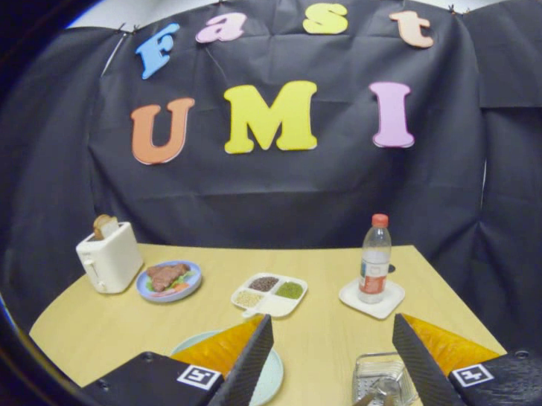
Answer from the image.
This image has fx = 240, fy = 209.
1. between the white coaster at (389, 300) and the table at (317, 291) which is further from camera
The table is the farther one.
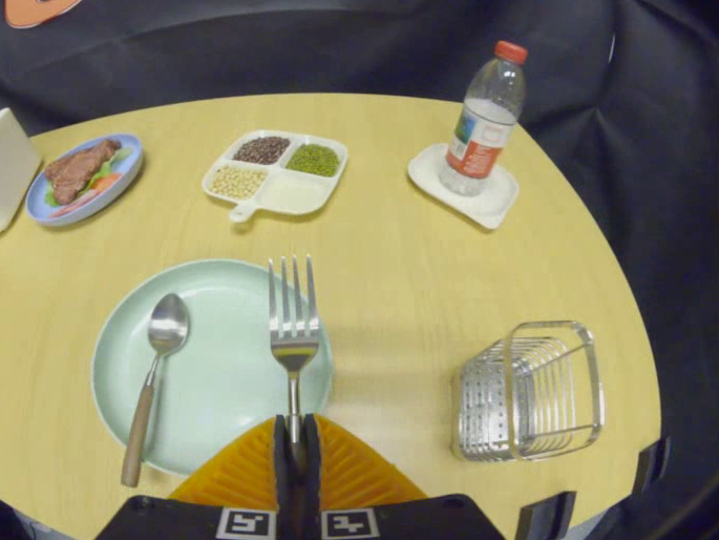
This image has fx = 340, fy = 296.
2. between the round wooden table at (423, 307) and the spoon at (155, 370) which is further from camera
The round wooden table is the farther one.
